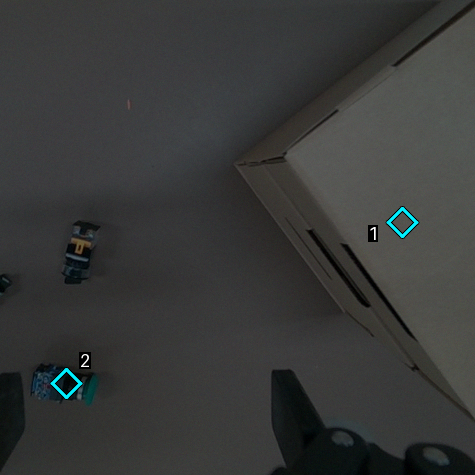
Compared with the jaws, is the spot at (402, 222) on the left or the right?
right
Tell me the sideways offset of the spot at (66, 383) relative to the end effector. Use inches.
left: 4.9in
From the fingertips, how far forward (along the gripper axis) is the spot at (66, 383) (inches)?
roughly 13.9in
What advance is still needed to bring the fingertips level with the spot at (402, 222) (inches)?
roughly 4.7in
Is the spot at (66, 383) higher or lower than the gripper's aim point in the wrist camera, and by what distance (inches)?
down: 7.3in
